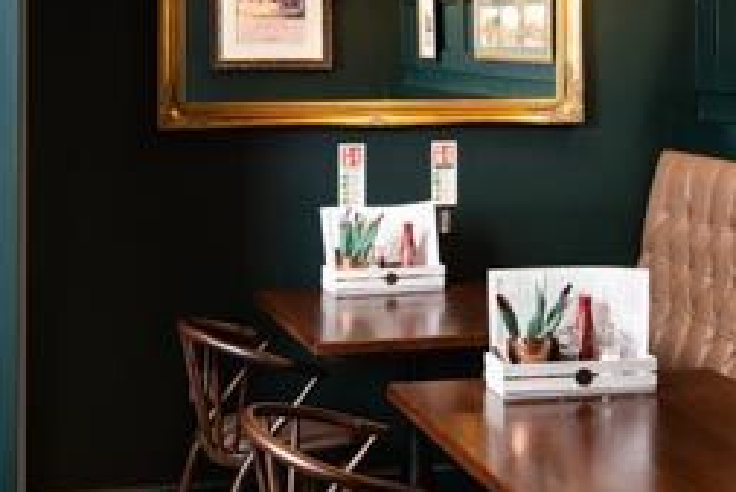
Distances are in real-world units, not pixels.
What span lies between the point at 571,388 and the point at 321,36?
88.8 inches

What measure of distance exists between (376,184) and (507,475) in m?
2.72

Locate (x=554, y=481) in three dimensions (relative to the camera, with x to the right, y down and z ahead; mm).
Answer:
(315, 398, 2937)

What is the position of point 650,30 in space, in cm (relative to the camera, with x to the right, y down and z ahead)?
(95, -73, 579)

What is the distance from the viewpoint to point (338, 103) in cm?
556

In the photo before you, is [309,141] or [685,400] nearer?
[685,400]

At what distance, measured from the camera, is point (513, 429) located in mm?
3318

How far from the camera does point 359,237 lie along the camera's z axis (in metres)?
5.20

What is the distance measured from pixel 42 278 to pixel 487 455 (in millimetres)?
2616

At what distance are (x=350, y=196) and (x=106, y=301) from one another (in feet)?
2.72

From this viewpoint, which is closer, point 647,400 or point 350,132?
point 647,400

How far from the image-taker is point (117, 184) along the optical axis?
5.44m

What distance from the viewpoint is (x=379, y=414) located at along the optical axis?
5.72m

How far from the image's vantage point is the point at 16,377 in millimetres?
4315

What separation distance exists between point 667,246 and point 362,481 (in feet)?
7.84

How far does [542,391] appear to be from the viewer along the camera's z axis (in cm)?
357

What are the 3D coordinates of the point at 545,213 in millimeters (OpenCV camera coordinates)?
(595, -107, 5791)

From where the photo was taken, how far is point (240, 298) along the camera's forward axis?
5564mm

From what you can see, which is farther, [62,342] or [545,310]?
[62,342]

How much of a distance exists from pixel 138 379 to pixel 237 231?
55 centimetres

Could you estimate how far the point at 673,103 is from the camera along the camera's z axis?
229 inches
